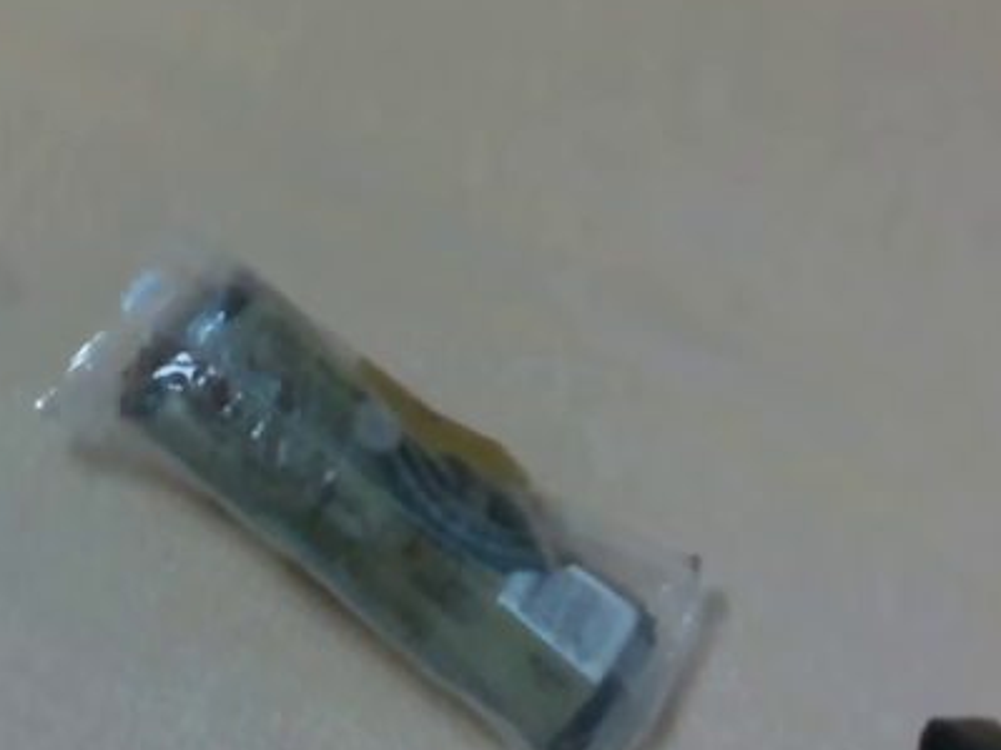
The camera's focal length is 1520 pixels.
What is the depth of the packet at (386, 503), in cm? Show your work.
Actual span ≈ 13.6 cm
Opposite edges: (118, 308), (667, 709)
Apparent span = √((667 − 118)² + (709 − 308)²) = 680 px
Depth = focal length × actual span ÷ apparent span = 1520 × 13.6 ÷ 680 = 30.4 cm
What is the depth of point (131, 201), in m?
0.320
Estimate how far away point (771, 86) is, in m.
0.341
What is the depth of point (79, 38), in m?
0.325
